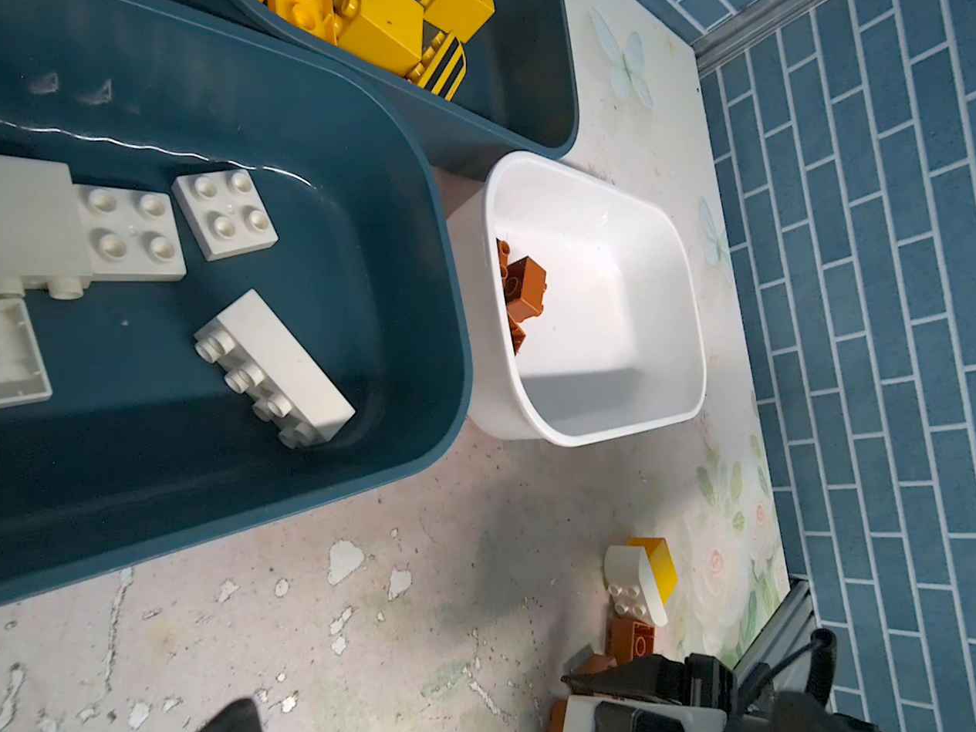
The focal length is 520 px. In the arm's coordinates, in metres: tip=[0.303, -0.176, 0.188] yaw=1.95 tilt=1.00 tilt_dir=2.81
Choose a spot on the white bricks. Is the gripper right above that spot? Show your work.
White bricks: at (274, 369)
Where the gripper would land: (197, 620)
Error right in the picture ≈ 0.007 m
Error up in the picture ≈ 0.094 m
Picture right, in the arm's axes = (cos(yaw), sin(yaw)) = (cos(1.95), sin(1.95)) = (-0.370, 0.929)
Picture up, in the arm's axes = (-sin(yaw), cos(yaw)) = (-0.929, -0.370)
Move = error right × picture right + error up × picture up = 0.007 × (-0.370, 0.929) + 0.094 × (-0.929, -0.370) = (-0.090, -0.028) m
New position = tip + move = (0.303, -0.176) + (-0.090, -0.028) = (0.213, -0.204) m
Length of the move = √((-0.090)² + (-0.028)²) = 0.094 m
Lined up (within 0.02 m)? 0.094 ≥ 0.02, so no
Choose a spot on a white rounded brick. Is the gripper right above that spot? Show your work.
White rounded brick: at (631, 585)
Where the gripper would land: (197, 620)
Error right in the picture ≈ 0.292 m
Error up in the picture ≈ -0.003 m
Picture right, in the arm's axes = (cos(yaw), sin(yaw)) = (cos(1.95), sin(1.95)) = (-0.370, 0.929)
Picture up, in the arm's axes = (-sin(yaw), cos(yaw)) = (-0.929, -0.370)
Move = error right × picture right + error up × picture up = 0.292 × (-0.370, 0.929) + (-0.003) × (-0.929, -0.370) = (-0.105, 0.272) m
New position = tip + move = (0.303, -0.176) + (-0.105, 0.272) = (0.198, 0.096) m
Length of the move = √((-0.105)² + 0.272²) = 0.292 m
Lined up (within 0.02 m)? 0.292 ≥ 0.02, so no
